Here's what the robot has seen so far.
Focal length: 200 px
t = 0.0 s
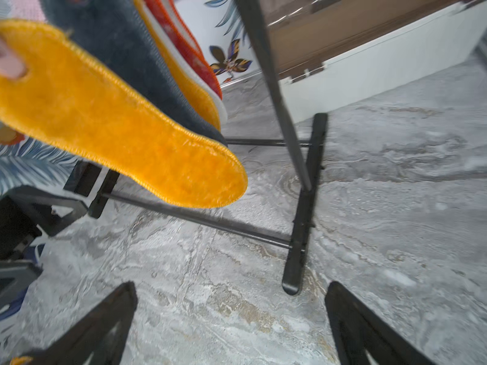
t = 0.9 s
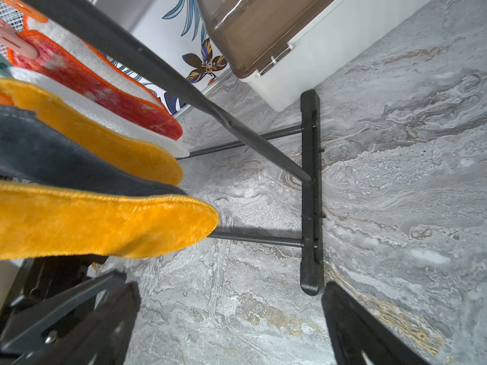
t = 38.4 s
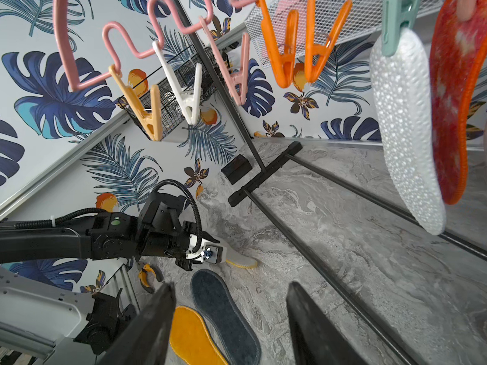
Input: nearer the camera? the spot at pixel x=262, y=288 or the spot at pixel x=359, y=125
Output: spot at pixel x=262, y=288
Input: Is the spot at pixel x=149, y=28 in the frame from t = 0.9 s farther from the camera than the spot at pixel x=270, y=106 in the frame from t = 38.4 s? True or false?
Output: False.
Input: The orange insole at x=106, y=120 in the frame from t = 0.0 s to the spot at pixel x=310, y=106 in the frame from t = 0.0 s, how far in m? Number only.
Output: 0.368
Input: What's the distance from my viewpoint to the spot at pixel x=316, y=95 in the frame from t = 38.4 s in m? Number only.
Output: 0.645
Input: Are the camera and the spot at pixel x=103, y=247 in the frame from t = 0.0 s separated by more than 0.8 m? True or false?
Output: False.
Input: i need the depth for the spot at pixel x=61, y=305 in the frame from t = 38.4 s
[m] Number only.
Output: 0.385
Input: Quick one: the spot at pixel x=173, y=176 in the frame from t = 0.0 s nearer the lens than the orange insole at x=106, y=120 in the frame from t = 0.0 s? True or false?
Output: False.
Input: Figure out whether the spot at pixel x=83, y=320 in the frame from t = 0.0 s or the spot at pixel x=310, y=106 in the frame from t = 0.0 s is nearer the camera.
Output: spot at pixel x=83, y=320 in the frame from t = 0.0 s
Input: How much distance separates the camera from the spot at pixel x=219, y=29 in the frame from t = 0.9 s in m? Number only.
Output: 0.251
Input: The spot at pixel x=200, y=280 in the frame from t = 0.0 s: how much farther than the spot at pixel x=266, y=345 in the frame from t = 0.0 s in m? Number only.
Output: 0.075
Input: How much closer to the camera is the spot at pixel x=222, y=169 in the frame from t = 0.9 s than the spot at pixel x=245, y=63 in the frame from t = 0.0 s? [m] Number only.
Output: 0.097
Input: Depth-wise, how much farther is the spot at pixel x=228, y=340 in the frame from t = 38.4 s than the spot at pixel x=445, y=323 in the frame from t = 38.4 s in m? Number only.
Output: 0.106
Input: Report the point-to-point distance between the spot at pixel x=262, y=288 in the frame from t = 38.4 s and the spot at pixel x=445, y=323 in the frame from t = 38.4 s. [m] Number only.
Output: 0.286
